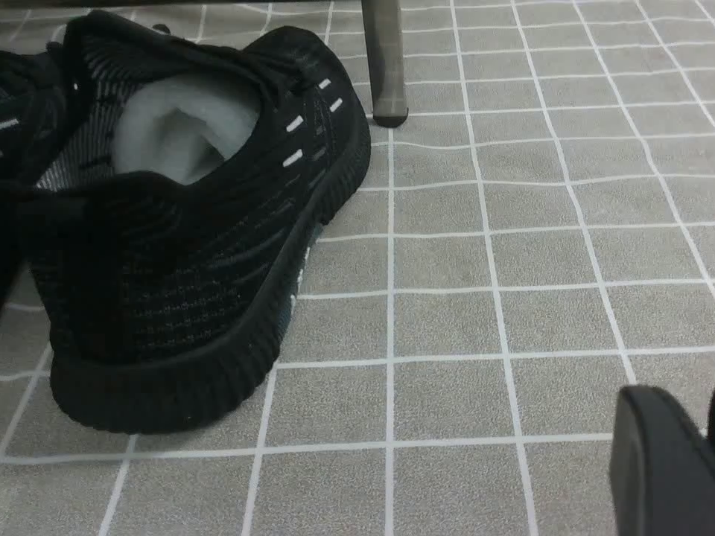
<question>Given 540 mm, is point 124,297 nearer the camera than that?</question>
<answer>Yes.</answer>
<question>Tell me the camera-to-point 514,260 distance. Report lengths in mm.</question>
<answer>327 mm.</answer>
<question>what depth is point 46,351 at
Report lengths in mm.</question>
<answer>322 mm.</answer>
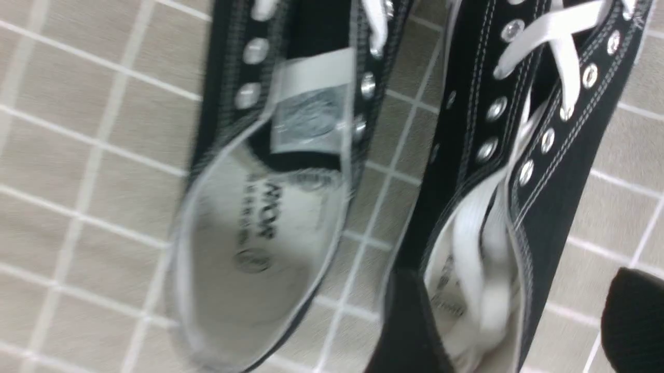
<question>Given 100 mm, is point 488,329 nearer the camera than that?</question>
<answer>No.</answer>
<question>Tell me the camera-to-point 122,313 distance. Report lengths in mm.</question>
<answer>249 mm.</answer>
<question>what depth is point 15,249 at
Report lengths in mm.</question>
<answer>242 mm.</answer>
